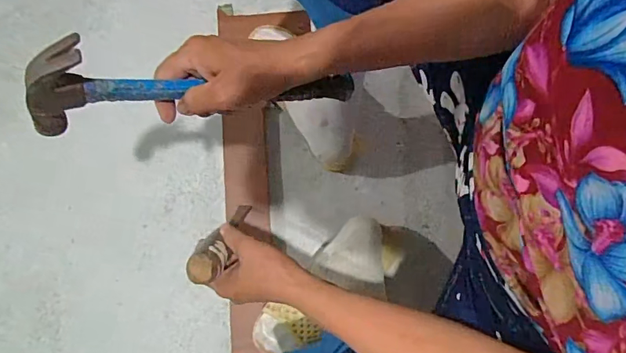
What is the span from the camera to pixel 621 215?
0.701 feet

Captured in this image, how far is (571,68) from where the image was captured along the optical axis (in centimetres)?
22.2

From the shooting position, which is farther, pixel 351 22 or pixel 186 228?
pixel 186 228

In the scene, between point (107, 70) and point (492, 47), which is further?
point (107, 70)

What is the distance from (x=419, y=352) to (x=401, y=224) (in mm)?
341

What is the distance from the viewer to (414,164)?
671 millimetres

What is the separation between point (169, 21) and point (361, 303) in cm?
56.3

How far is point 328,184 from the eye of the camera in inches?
26.59

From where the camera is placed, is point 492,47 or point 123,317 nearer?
point 492,47

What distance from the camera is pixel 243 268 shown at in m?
0.43

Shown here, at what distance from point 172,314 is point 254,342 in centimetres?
13.5

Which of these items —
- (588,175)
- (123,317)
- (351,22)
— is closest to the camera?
(588,175)

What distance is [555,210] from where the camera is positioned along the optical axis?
254 millimetres

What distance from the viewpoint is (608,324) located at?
0.703ft

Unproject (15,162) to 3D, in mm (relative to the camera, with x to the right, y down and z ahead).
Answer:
(-456, -22, 681)

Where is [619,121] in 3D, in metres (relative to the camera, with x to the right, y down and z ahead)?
(0.142, -0.026, 0.206)

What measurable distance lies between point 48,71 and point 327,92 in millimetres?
234

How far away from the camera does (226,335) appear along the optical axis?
25.33 inches

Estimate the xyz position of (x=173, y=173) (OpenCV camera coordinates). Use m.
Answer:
(-0.214, -0.005, 0.679)

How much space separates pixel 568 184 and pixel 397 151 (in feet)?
1.46

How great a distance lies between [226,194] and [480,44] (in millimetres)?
427

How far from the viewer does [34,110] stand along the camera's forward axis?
0.33 metres

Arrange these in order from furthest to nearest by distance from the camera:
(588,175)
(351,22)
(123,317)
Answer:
(123,317) > (351,22) > (588,175)
